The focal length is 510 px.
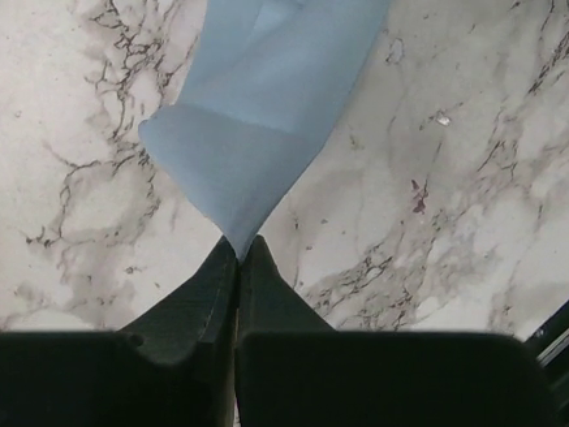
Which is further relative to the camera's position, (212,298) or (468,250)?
(468,250)

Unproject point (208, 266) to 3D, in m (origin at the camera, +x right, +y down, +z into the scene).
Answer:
(-0.017, 0.012, 0.115)

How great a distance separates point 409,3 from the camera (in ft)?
0.558

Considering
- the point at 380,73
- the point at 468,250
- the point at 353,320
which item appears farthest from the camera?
the point at 353,320

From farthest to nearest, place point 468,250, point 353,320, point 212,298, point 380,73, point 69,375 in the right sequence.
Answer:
point 353,320 > point 468,250 > point 380,73 > point 212,298 > point 69,375

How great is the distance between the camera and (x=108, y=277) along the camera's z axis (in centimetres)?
25.0

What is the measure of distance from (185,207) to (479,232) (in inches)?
4.83

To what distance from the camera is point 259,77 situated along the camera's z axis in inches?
6.50

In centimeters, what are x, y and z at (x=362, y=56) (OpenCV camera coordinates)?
(2.7, -5.5, 17.5)

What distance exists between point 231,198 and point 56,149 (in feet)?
0.383

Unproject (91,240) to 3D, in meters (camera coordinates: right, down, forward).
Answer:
(-0.092, 0.013, 0.241)

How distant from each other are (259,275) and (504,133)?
0.123 meters

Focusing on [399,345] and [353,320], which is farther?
[353,320]

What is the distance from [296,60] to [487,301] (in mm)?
132

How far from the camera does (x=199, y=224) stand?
0.226 m

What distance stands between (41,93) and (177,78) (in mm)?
63

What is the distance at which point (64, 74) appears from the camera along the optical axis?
8.00 inches

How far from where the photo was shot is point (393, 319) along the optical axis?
233 millimetres

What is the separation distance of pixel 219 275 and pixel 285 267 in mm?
123

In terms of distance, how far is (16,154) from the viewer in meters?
0.225

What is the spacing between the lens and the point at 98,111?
0.208 metres

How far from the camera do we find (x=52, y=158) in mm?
223

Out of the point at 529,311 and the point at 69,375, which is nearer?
the point at 69,375
